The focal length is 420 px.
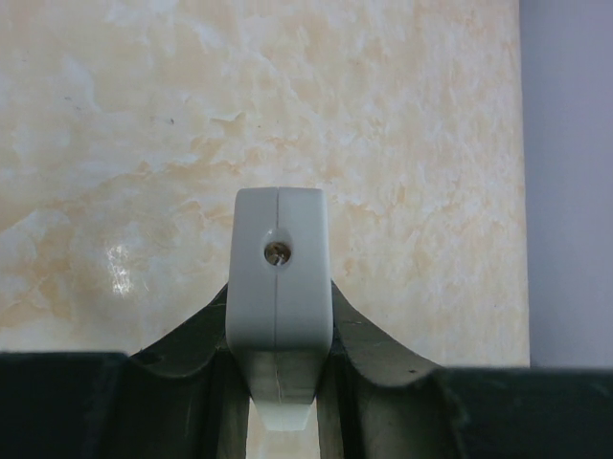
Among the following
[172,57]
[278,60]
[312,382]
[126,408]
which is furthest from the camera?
[278,60]

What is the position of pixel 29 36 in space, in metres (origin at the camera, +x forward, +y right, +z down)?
(0.179, -0.126, -0.088)

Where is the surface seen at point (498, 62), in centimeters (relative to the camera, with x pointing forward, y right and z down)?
(65.6, 29.7, -25.9)

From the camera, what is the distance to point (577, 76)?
743 mm

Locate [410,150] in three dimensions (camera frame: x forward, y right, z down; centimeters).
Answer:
(43.9, 10.8, -8.2)

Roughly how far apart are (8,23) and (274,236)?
0.586 feet

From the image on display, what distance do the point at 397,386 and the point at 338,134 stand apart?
0.320m

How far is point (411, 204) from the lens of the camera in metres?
0.438

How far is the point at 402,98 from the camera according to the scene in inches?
16.96

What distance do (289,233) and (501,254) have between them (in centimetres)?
62.9

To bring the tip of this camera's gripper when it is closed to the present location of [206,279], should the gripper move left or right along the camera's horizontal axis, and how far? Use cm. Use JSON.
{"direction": "left", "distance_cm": 5.2}

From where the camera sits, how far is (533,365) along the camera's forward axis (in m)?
0.788

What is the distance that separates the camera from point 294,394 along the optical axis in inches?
4.26

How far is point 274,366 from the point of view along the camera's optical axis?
88 mm

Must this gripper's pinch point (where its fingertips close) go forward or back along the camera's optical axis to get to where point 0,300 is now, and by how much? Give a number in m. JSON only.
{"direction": "forward", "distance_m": 0.020}

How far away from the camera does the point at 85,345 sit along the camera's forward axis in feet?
0.637

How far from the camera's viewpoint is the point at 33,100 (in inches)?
7.08

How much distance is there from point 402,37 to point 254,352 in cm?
43.3

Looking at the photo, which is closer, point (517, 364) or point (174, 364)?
point (174, 364)

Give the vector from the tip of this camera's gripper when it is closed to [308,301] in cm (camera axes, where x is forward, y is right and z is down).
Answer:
(-6.7, 0.9, -0.5)

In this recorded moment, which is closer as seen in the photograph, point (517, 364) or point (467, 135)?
point (467, 135)

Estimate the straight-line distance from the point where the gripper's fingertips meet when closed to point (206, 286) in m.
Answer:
0.112

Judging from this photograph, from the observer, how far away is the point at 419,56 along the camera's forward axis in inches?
18.12

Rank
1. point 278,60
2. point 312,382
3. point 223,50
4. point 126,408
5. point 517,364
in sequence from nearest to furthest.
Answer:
point 126,408
point 312,382
point 223,50
point 278,60
point 517,364

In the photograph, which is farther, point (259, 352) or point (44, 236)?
point (44, 236)

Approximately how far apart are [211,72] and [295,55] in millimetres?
84

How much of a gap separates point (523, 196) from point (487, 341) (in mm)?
287
